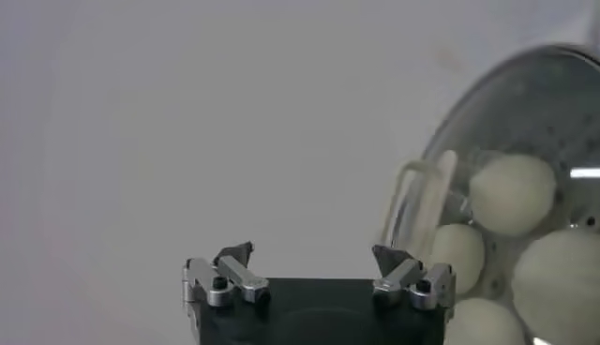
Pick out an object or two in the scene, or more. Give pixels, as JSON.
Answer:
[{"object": "cover", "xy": [552, 103]}]

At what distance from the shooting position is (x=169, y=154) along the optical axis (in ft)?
2.031

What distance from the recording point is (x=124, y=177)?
60.4 centimetres

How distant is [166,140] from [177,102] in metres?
0.077

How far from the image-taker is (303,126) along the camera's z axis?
2.051 ft

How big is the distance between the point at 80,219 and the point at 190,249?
0.737ft

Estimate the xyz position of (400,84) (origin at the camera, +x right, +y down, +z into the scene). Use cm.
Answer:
(19.8, -17.6, 61.2)

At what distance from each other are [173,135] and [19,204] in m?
0.318

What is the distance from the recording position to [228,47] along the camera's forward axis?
60.9cm

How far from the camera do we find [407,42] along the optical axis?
0.616 metres

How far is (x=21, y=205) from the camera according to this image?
1.920 feet

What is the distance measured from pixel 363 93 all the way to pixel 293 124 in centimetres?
15.1

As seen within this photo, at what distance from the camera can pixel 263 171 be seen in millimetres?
619

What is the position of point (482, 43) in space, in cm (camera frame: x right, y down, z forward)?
(36.8, -26.4, 62.1)

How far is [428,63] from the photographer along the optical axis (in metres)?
0.615
